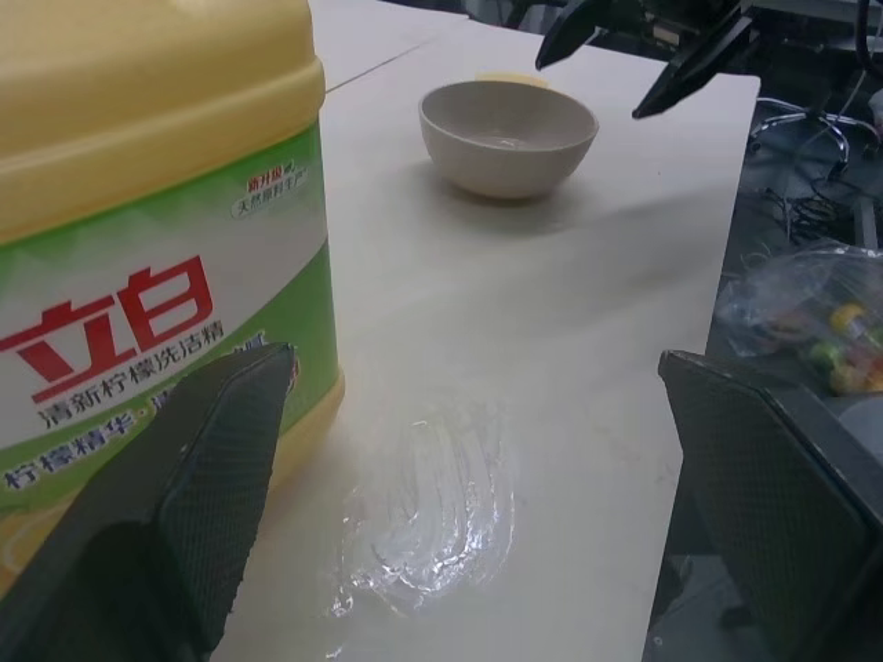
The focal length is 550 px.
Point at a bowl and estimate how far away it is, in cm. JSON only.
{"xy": [494, 120], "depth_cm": 43.2}
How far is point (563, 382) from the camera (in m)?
0.279
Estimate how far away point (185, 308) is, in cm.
12.4
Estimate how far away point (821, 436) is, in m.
0.066
